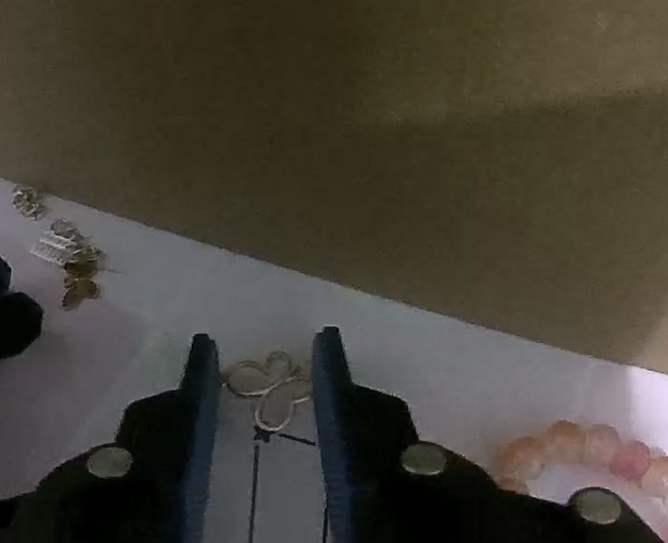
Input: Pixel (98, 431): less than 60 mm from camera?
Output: No.
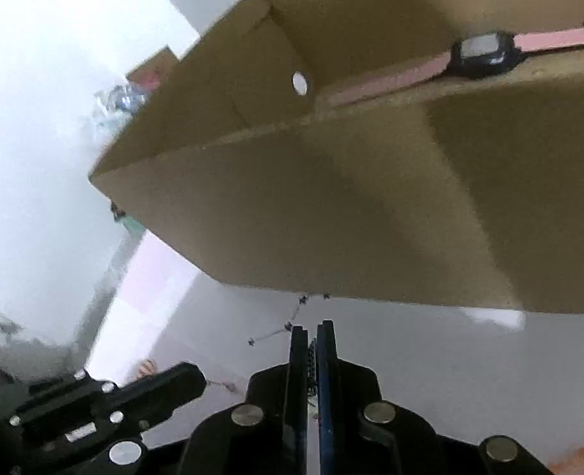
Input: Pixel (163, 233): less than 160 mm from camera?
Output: No.
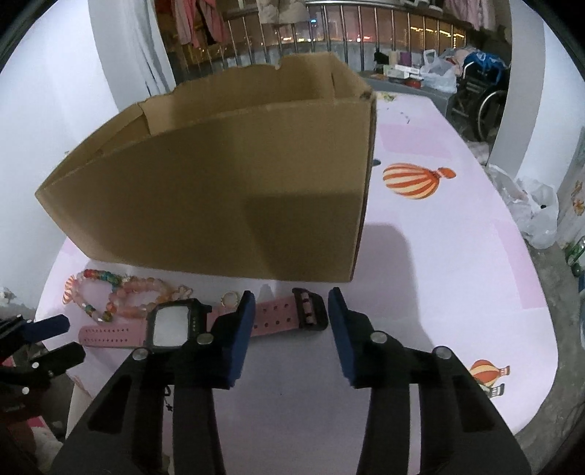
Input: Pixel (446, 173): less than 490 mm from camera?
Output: Yes.
